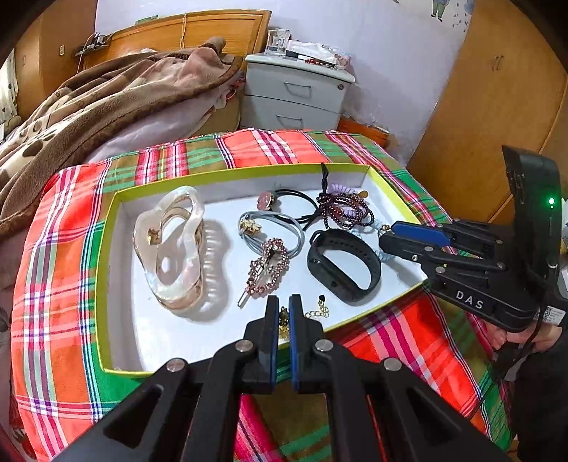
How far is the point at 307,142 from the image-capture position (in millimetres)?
310

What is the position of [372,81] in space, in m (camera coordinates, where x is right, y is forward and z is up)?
(0.497, 0.969, 0.852)

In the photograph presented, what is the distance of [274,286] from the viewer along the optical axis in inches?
6.32

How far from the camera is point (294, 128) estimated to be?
2.710ft

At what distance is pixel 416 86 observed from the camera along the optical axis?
91.4 cm

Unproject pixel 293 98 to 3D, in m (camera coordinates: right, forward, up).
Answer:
(0.038, 0.735, 0.502)

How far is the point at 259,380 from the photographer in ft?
0.209

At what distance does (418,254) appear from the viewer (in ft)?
0.487

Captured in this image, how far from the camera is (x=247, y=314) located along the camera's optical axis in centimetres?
14.3

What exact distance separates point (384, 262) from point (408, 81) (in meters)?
1.299

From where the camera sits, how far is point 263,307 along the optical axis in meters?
0.149

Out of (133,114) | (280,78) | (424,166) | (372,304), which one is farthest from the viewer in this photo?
(424,166)

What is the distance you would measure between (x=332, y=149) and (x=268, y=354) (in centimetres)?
30.8

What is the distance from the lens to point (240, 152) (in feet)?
0.841

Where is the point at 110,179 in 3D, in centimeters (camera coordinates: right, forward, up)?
(-20.2, 19.7, 6.4)

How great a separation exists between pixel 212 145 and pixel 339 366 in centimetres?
28.1

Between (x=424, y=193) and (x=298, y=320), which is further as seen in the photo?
(x=424, y=193)

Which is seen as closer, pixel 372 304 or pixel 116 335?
pixel 116 335

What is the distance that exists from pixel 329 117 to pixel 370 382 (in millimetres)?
883

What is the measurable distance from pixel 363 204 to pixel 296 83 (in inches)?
27.25

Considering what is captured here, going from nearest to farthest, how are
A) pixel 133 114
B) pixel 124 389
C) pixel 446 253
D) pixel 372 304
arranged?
1. pixel 124 389
2. pixel 446 253
3. pixel 372 304
4. pixel 133 114

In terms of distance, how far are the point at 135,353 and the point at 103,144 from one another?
1.296 feet

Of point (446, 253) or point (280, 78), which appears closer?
point (446, 253)
